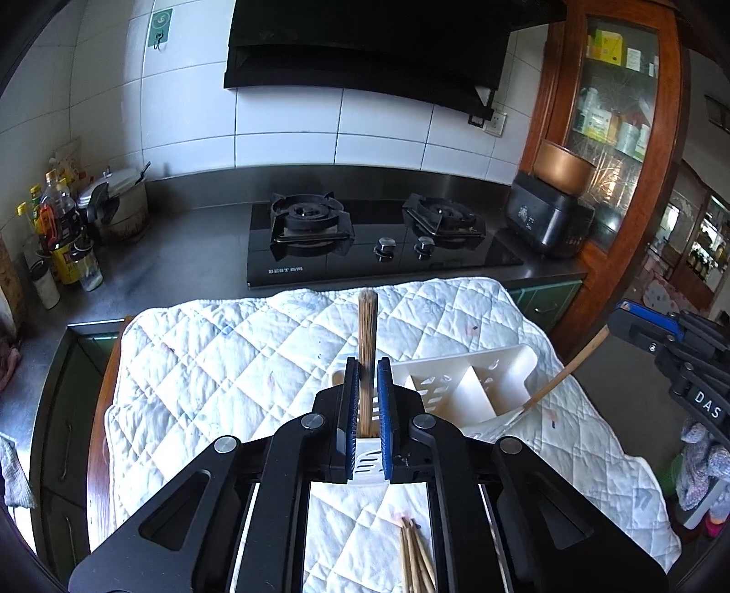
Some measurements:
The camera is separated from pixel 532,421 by 12.7 inches.
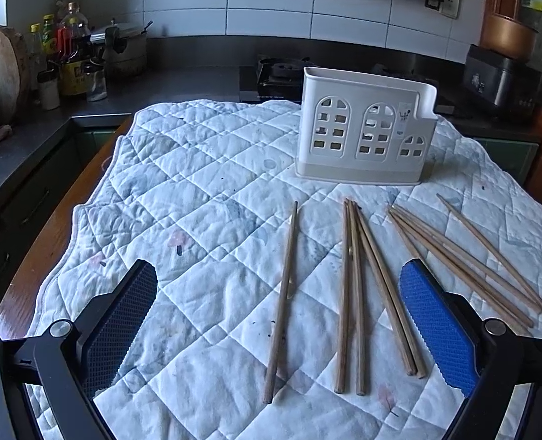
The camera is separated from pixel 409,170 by 16.2 inches.
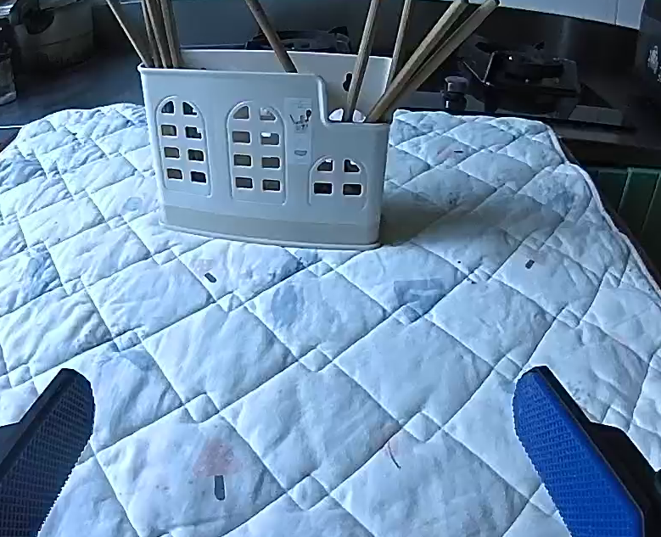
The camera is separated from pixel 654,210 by 30.0 inches.
